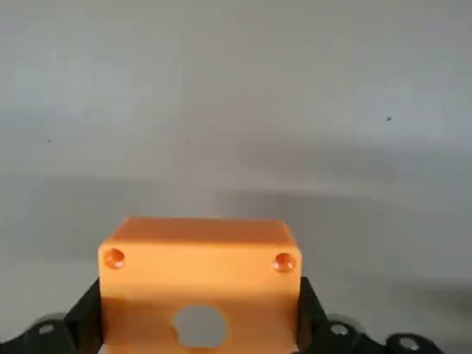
**my fingertips and the orange box at (163, 266), less than 20 mm apart?**
No

